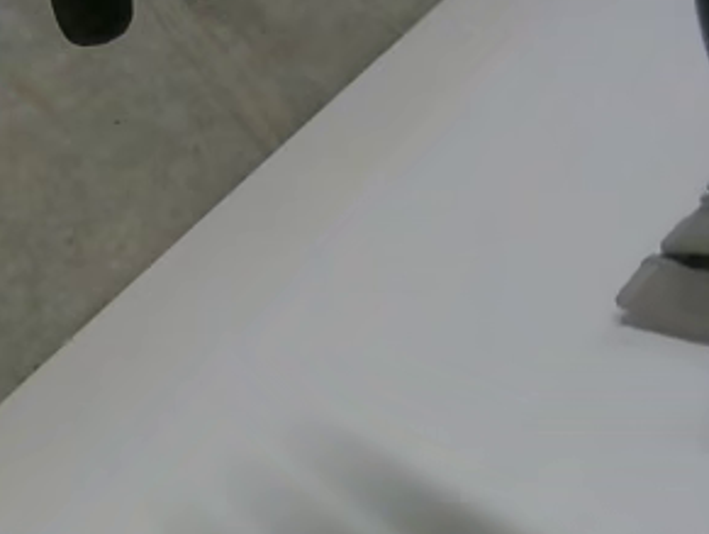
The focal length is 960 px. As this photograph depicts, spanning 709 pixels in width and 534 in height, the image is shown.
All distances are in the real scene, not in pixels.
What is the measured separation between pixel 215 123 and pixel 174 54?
0.177 feet

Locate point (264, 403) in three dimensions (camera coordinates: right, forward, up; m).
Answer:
(-0.037, 0.381, -0.055)

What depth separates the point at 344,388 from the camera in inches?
13.86

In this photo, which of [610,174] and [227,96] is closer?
[610,174]

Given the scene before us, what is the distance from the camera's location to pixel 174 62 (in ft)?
2.11

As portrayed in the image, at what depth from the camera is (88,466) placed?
435 mm

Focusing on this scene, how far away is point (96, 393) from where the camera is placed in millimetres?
510

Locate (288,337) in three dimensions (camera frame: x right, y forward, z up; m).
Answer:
(-0.029, 0.417, -0.031)

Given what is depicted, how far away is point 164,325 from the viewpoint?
527mm

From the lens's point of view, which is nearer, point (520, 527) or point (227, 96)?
point (520, 527)

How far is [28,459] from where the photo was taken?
1.607 ft

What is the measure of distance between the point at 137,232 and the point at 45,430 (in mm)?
175

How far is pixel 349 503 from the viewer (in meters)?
0.29

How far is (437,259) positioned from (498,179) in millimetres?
54

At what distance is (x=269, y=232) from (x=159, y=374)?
11.4cm

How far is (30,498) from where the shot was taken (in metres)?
0.45

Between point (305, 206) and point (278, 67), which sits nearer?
point (305, 206)

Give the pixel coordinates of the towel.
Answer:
[705, 247]
